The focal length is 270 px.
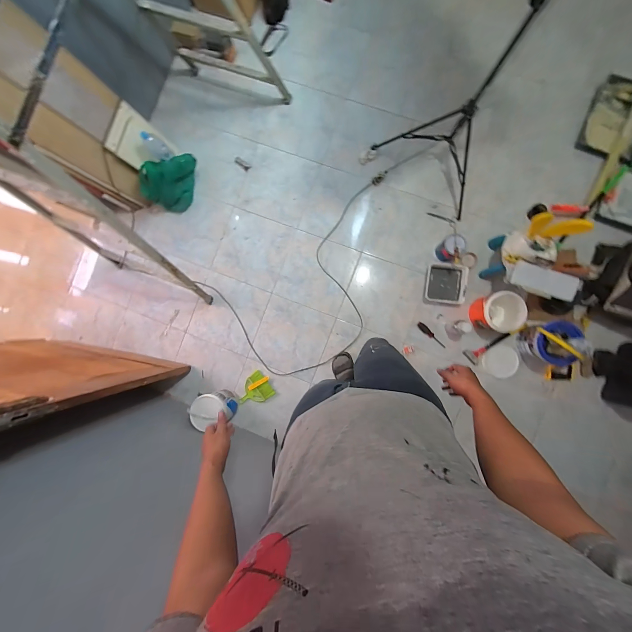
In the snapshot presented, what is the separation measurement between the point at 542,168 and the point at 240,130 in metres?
1.716

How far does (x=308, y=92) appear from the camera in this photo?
159.0 centimetres

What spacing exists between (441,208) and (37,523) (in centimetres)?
207.7

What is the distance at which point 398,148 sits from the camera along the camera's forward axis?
1448mm

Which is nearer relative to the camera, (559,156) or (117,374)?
(117,374)

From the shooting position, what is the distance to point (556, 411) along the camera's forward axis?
1430mm

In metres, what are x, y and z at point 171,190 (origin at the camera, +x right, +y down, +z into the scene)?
(-0.790, -0.688, 1.497)

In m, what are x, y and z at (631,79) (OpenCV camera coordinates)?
(1.623, -1.214, 1.407)

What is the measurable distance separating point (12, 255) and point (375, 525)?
2.772 metres

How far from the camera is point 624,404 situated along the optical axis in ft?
4.509

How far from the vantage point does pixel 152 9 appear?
3.917 ft

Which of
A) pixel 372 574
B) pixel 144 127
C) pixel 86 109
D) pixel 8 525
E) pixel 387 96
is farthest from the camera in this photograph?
pixel 387 96

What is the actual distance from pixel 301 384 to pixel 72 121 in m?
1.593

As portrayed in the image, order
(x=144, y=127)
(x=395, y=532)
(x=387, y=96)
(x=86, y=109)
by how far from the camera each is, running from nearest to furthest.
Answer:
(x=395, y=532), (x=86, y=109), (x=144, y=127), (x=387, y=96)

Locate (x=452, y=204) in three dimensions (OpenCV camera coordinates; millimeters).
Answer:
(752, -615, 1512)

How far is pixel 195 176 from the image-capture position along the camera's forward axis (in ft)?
5.162

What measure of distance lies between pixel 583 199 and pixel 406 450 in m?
1.882

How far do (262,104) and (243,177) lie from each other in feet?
1.543

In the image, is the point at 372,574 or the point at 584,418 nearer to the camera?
the point at 372,574

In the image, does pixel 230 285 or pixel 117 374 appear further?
pixel 230 285

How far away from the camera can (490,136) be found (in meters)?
1.445

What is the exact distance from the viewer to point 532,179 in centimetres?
149.8

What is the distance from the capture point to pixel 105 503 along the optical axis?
2.956 feet
